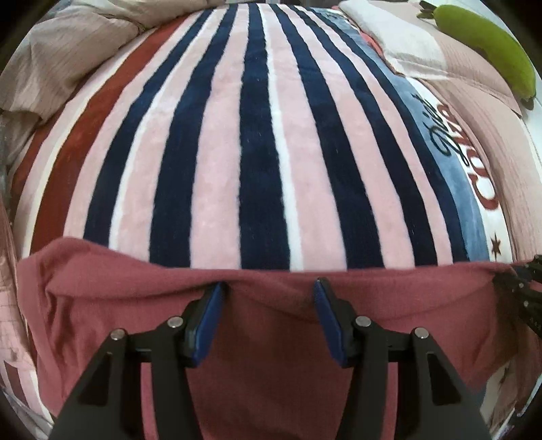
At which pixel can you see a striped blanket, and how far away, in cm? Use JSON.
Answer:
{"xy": [257, 135], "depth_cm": 16.6}

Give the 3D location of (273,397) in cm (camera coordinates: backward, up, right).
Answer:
(-10.1, -10.9, 0.3)

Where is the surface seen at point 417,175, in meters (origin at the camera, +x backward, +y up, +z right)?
(-0.170, 0.054, 0.152)

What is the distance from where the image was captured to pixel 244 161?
156 mm

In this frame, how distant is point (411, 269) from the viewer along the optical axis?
134 millimetres

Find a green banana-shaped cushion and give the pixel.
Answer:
(491, 44)

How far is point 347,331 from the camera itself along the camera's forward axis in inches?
2.85

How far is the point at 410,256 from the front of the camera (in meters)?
0.140

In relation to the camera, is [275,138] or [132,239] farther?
[275,138]

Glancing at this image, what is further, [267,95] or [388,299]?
[267,95]

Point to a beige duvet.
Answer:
[68, 58]

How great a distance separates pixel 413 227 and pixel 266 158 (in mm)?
138

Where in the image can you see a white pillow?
(403, 41)

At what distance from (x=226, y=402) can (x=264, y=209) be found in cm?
13.6

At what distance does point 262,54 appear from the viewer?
0.229 meters

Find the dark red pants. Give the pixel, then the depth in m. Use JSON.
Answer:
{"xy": [268, 338], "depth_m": 0.114}

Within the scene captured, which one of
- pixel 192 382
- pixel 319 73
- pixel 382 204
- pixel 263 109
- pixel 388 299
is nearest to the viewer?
pixel 192 382

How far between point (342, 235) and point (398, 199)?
70mm

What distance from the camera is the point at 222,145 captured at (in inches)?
6.31

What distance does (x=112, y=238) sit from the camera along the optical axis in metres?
0.125

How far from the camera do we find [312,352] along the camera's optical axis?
0.369ft
